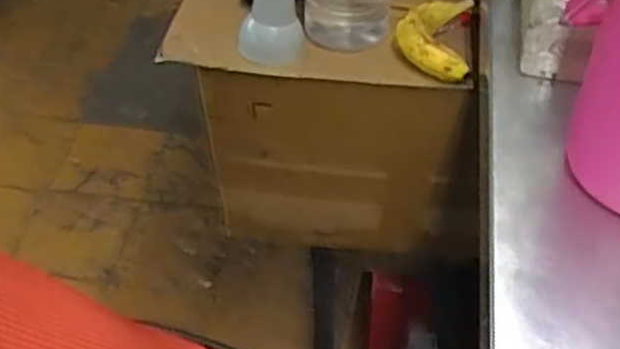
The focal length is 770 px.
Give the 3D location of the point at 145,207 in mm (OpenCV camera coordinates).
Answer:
(-349, 69, 1662)

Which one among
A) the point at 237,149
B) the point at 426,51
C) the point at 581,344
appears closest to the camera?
the point at 581,344

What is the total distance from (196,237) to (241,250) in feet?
0.334

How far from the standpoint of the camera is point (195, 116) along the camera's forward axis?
1788mm

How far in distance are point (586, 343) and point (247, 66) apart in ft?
1.492

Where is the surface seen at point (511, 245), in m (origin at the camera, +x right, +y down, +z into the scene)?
(0.138, 0.048, 0.524)

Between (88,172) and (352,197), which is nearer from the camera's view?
(352,197)

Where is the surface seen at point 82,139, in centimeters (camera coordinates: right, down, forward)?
(-50.7, -7.8, 174.8)

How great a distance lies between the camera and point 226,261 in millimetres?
1572

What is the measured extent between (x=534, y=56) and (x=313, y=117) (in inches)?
10.56

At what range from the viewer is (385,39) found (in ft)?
2.742

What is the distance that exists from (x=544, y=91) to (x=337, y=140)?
0.839ft

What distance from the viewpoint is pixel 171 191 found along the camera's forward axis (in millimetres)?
1687

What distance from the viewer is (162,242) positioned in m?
1.623

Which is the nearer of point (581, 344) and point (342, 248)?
point (581, 344)

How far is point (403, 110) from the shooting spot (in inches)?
31.44

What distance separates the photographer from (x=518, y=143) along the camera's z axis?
2.241 ft

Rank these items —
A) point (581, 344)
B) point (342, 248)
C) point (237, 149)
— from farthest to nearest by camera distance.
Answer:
1. point (342, 248)
2. point (237, 149)
3. point (581, 344)

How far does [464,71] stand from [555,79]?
121mm

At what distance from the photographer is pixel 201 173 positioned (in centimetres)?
167.6

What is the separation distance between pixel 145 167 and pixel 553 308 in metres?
1.344

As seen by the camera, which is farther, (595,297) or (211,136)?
(211,136)

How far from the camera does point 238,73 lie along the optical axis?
795mm
